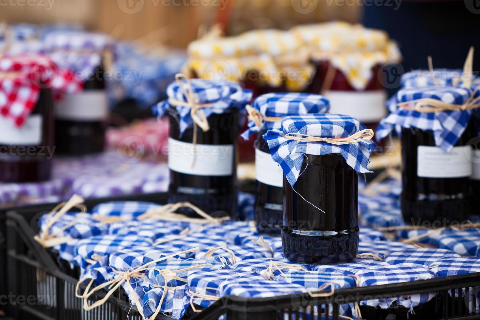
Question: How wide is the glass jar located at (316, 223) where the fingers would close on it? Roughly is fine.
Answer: 0.07 metres

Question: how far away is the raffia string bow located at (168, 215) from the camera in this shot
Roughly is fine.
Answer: 1.15 metres

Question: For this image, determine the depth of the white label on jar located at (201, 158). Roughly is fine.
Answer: 1.13 metres

